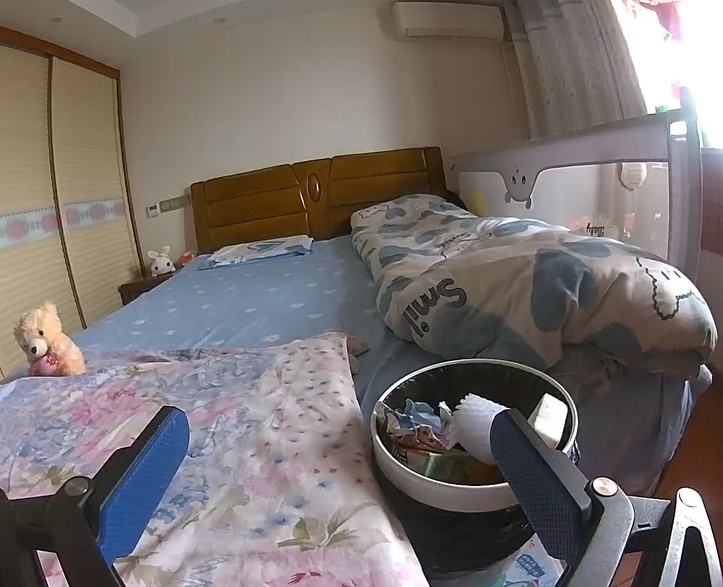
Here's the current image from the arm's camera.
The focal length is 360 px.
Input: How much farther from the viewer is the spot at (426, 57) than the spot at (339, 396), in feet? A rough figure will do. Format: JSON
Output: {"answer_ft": 6}
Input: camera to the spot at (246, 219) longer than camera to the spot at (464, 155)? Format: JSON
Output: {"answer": true}
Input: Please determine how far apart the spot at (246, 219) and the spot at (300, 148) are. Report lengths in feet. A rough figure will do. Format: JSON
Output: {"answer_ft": 2}
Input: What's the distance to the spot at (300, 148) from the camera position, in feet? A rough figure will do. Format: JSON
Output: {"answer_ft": 8}
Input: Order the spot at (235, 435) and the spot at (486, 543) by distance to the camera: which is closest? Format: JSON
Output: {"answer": "spot at (486, 543)"}
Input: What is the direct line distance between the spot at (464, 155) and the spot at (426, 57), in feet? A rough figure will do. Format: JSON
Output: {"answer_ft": 3}
